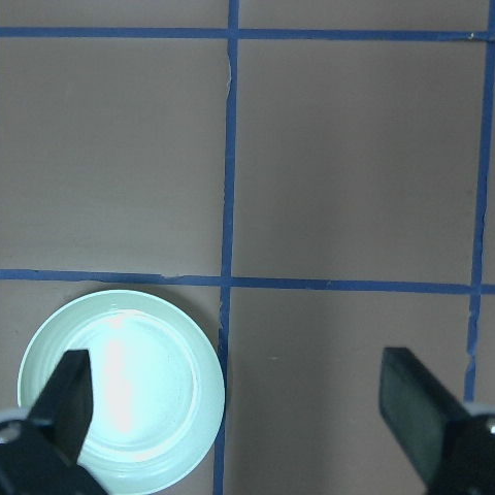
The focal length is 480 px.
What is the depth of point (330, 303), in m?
0.467
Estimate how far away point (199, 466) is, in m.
0.481
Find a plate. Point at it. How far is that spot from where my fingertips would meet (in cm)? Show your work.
Where the fingertips would meet: at (234, 363), depth ≈ 15.9 cm
Plate: at (156, 371), depth ≈ 47.2 cm
Ahead = object depth − fingertip depth = 47.2 − 15.9 = 31.3 cm
Right of the fingertips ≈ -5.4 cm
Down from the fingertips ≈ 8.5 cm
Total distance = √(ahead² + right² + down²) = √(31.3² + (-5.4)² + 8.5²) = 32.9 cm
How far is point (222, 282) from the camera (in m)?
0.471
